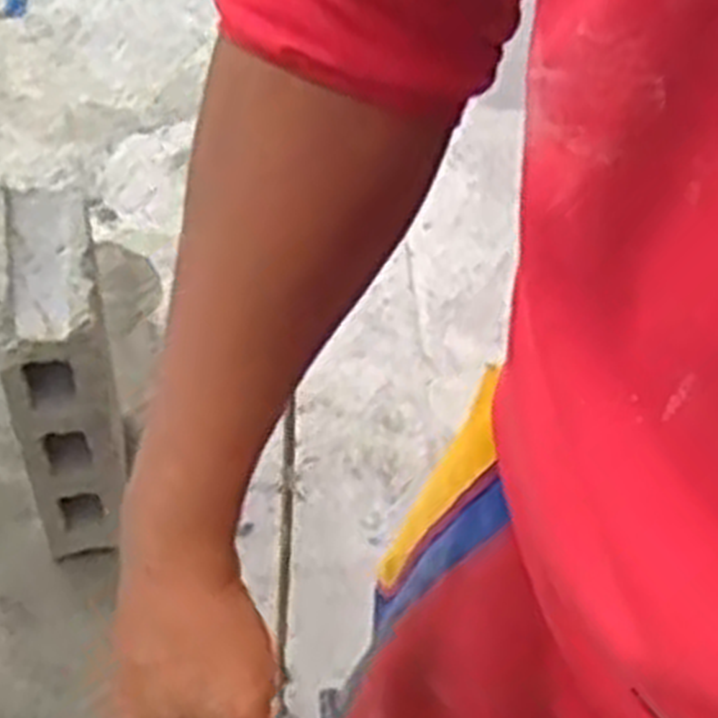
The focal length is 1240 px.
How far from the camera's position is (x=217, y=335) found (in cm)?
45.7

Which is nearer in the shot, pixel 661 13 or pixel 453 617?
pixel 661 13

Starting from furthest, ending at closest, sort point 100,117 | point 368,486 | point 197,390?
point 100,117 > point 368,486 > point 197,390

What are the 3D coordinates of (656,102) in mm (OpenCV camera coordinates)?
(62, -53, 264)

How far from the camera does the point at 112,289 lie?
1.68 metres

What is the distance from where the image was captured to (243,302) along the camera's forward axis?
458mm

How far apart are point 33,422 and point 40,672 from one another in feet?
1.06

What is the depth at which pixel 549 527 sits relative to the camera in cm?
36.1

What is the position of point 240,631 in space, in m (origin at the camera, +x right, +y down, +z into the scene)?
(-0.046, 0.106, 0.473)

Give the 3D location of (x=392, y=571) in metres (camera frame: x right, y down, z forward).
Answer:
(0.020, 0.127, 0.732)

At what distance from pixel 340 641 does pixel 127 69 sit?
3.323ft

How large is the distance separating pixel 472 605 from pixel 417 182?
275 millimetres

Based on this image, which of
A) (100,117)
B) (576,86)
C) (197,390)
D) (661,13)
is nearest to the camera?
(661,13)

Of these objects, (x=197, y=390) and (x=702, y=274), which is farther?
(x=197, y=390)

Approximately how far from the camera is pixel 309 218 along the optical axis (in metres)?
0.46

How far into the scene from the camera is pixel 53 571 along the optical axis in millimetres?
1454

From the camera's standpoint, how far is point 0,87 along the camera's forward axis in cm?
196.1

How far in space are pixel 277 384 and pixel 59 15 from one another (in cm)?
175.1

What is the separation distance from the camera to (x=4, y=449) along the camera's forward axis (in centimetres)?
148.9

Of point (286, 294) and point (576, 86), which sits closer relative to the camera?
point (576, 86)

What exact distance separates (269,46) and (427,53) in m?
0.05

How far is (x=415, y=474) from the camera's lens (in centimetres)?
157.1

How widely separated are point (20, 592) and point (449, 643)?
2.880 ft
